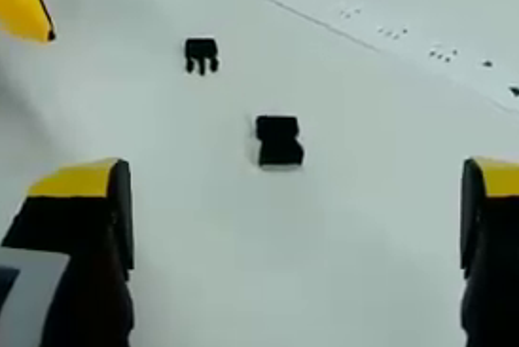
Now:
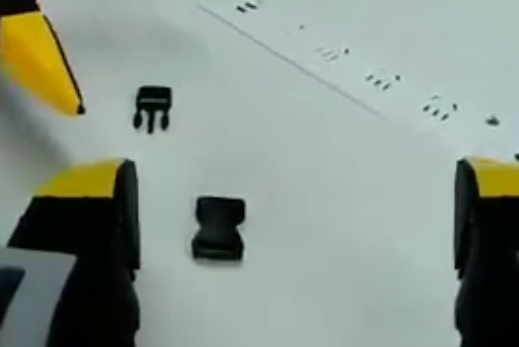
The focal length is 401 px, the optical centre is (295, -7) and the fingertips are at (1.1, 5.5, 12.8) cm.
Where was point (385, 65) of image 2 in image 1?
[393, 21]
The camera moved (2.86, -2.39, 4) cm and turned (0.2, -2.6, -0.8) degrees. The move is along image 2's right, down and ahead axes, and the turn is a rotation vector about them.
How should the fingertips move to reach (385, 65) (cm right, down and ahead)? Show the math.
Same point in image 1: (393, 21)
Lens distortion: small
Without the rotation = (393, 21) rotated by (-0.2, 2.6, 0.8) degrees = (412, 24)
Disparity in y = 24 − 65 = -41 px
Pixels from centre = 24 − (-7) = 31 px
Depth = (focal length × move down − pixels from centre × move ahead) ÷ disparity = (401 × (-2.39) − 31 × 4) ÷ (-41) = (-958.39 − 124) ÷ (-41) = -1082.39 ÷ (-41) = 26.4 cm
Right of the camera ≈ 6.1 cm
Down from the camera ≈ 4.9 cm
Offset = (right, down, depth) − fingertips = (6.1, 4.9, 26.4) − (1.1, 5.5, 12.8) = (5.0, -0.6, 13.6) cm
If I closed now, would that point be between the fingertips? no
